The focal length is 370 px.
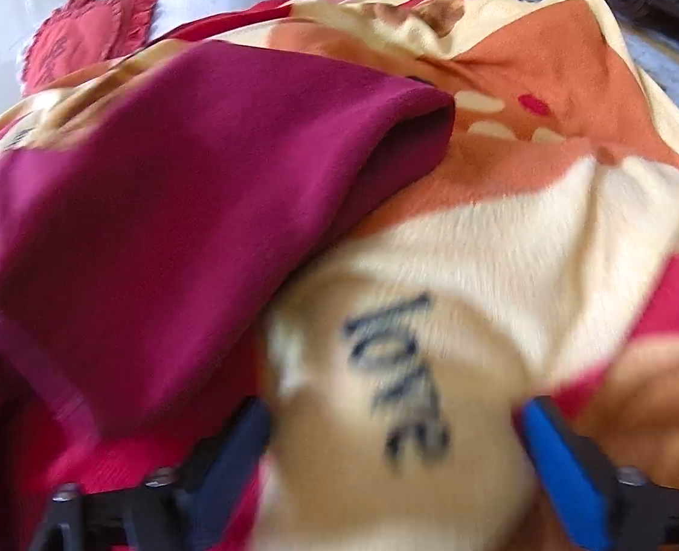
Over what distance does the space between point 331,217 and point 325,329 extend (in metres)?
0.04

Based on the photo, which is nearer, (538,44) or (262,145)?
(262,145)

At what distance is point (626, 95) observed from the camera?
0.19 m

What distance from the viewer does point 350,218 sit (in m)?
0.12

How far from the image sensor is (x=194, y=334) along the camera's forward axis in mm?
96

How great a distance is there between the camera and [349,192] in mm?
117

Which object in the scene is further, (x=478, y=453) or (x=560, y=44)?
(x=560, y=44)

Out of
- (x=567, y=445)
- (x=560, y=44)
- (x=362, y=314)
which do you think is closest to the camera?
(x=567, y=445)

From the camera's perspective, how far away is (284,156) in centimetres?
11.7

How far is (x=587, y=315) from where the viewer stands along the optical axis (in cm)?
10.3

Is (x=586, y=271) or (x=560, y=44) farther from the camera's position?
(x=560, y=44)

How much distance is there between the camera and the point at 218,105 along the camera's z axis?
12.0 centimetres

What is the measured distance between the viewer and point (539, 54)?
228 millimetres

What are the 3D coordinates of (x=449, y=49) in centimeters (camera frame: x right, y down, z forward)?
(8.8, -20.3, 27.5)

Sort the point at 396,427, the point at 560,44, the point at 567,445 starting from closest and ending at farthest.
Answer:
the point at 567,445, the point at 396,427, the point at 560,44

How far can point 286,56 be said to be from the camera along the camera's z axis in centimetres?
12.6

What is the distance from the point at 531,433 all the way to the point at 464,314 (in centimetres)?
4.2

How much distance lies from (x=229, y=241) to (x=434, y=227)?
0.214 ft

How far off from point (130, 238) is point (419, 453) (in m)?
0.10

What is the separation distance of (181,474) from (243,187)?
0.273ft

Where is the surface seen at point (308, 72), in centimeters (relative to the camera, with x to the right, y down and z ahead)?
(-1.4, -7.6, 12.5)

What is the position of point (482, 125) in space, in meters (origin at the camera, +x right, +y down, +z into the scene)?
(0.093, -0.105, 0.226)

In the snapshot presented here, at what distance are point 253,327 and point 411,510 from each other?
0.266 feet
